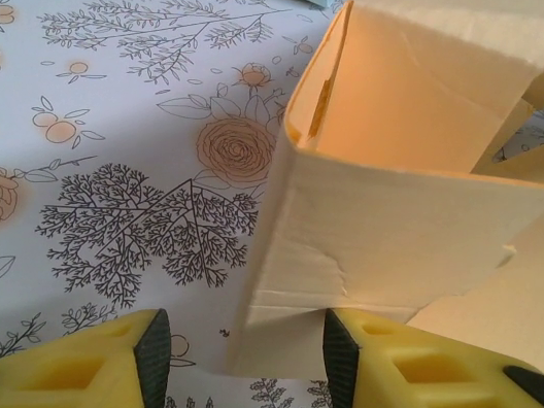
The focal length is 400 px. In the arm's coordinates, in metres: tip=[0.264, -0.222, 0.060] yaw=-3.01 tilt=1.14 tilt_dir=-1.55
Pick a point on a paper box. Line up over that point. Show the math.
Paper box: at (391, 213)
Where the gripper would land: (247, 327)
Gap right in the image ≈ 0.015 m
Gap up in the image ≈ 0.004 m
Image right, in the arm's axes = (cos(yaw), sin(yaw)) = (cos(-3.01), sin(-3.01)) = (-0.991, -0.131)
Image up, in the arm's axes = (-sin(yaw), cos(yaw)) = (0.131, -0.991)
Move = gap right · image right + gap up · image up = 0.015 · (-0.991, -0.131) + 0.004 · (0.131, -0.991) = (-0.014, -0.006) m
New position = tip + move = (0.264, -0.222) + (-0.014, -0.006) = (0.250, -0.228) m
Distance to move = √((-0.014)² + (-0.006)²) = 0.015 m
Lined up already (within 0.02 m)? 0.015 < 0.02, so yes
